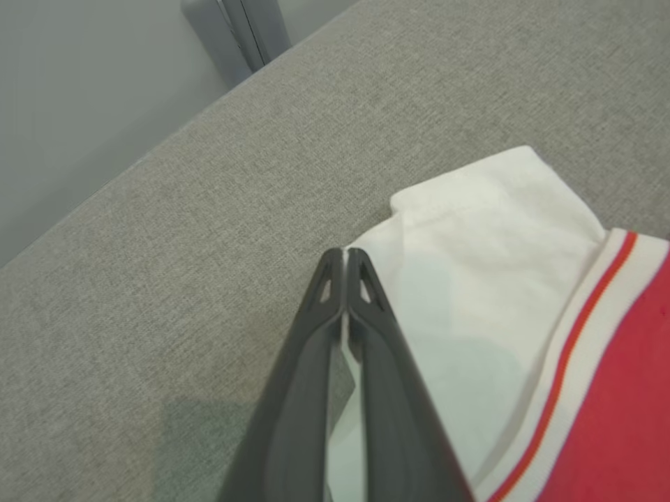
* **pixel (x=47, y=432) depth:** 14.0 centimetres
* **distance camera to pixel (x=419, y=163):** 15.6 centimetres
* **deeper of pixel (x=285, y=320) and pixel (x=24, y=138):** Pixel (x=24, y=138)
* **pixel (x=503, y=382) observed depth:** 13.0 centimetres
* **pixel (x=372, y=218) z distance from camera:** 15.1 centimetres
* **range to pixel (x=435, y=52):** 17.6 centimetres
